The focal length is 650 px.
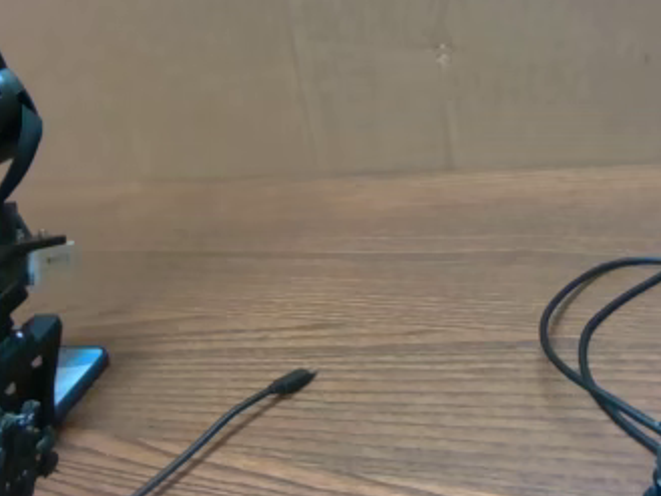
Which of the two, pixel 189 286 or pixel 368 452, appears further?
pixel 189 286

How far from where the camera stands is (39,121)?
0.376m

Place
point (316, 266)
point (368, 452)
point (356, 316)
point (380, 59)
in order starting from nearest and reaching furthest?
point (368, 452) → point (356, 316) → point (316, 266) → point (380, 59)

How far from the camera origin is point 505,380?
14.66 inches

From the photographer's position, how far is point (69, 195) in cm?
80.8

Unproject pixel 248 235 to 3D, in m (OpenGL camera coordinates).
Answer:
(-0.076, 0.012, -0.607)

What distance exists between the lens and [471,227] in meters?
0.534

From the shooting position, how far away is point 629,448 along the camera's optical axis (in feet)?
1.030

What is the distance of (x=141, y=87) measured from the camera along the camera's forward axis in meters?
0.738

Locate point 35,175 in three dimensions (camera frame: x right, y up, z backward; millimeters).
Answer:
(-392, 97, -872)

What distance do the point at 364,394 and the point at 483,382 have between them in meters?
0.068

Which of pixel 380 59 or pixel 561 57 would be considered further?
pixel 380 59

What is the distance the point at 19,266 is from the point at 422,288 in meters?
0.265

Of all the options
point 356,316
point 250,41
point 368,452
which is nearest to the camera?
point 368,452

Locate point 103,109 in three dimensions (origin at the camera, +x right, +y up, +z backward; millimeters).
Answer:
(-270, 166, -774)

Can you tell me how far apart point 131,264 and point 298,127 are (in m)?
0.221

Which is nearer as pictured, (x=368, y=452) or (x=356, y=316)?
(x=368, y=452)

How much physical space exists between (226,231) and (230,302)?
130mm

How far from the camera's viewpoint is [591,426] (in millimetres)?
331

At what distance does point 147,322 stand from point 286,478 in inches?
8.32

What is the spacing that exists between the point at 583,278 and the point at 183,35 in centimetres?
48.0

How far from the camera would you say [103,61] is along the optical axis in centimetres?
74.1

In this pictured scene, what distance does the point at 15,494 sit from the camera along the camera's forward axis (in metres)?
0.094
